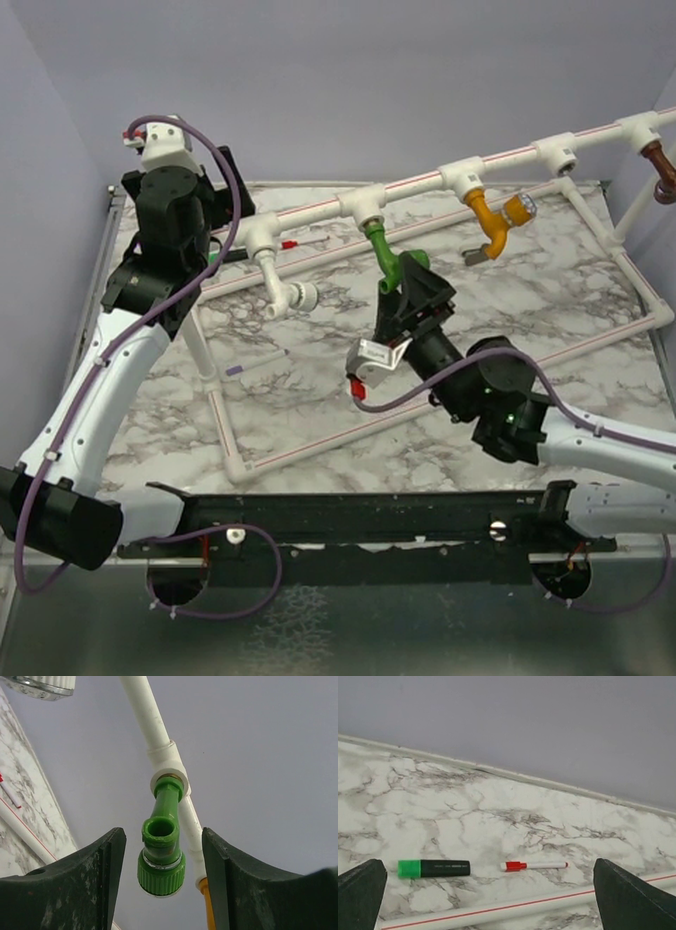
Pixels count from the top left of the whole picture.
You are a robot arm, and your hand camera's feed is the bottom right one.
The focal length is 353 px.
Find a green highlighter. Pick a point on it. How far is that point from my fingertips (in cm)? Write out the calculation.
Where the fingertips would meet: pixel (489, 867), depth ~ 14.9 cm
Green highlighter: pixel (434, 868), depth ~ 51.0 cm
Forward = object depth - fingertip depth = 51.0 - 14.9 = 36.1 cm
Right of the fingertips ~ -9.6 cm
Down from the fingertips ~ 4.7 cm
Distance = sqrt(forward**2 + right**2 + down**2) = sqrt(36.1**2 + (-9.6)**2 + 4.7**2) = 37.6 cm
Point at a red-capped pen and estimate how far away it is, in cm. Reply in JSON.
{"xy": [534, 865], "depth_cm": 55.8}
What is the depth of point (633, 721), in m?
0.530
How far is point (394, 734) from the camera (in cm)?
61.5
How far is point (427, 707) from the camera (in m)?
0.558
